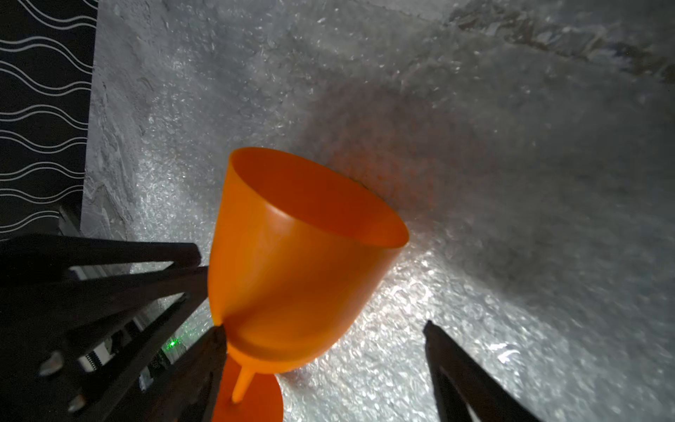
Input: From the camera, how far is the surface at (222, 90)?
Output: 0.189 meters
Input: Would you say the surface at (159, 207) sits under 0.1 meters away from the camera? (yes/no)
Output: No
